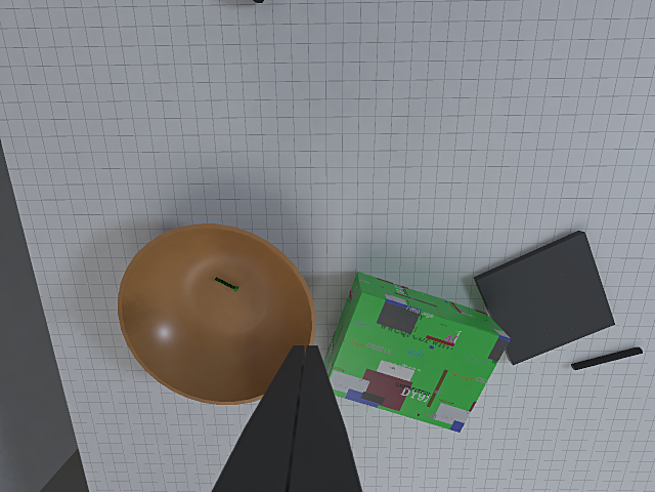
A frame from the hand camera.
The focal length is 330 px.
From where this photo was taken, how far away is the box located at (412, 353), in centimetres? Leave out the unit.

22.9

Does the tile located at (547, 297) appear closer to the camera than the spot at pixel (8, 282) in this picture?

Yes.

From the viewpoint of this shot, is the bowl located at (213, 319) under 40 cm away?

Yes.

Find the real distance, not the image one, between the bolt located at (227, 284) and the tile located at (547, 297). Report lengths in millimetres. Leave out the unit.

246

